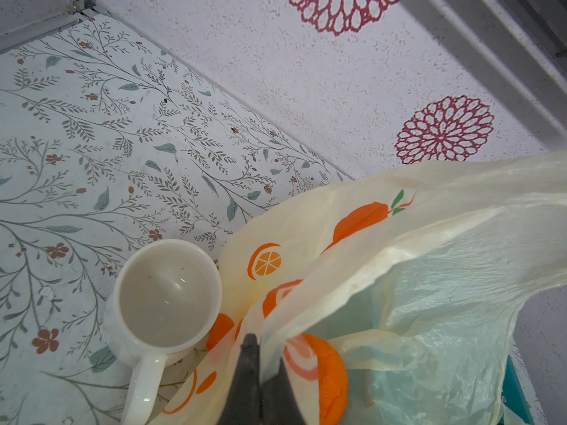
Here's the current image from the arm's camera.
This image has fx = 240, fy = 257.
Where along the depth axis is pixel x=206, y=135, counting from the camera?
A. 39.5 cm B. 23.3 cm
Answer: A. 39.5 cm
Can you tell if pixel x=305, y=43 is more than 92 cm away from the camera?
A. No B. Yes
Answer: A. No
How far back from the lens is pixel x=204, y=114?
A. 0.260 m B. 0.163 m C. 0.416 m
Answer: C. 0.416 m
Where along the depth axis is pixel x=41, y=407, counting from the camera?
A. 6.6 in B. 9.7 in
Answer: A. 6.6 in
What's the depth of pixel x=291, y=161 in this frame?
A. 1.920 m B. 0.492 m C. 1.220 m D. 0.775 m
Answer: B. 0.492 m
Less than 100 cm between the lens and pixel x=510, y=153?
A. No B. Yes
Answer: B. Yes
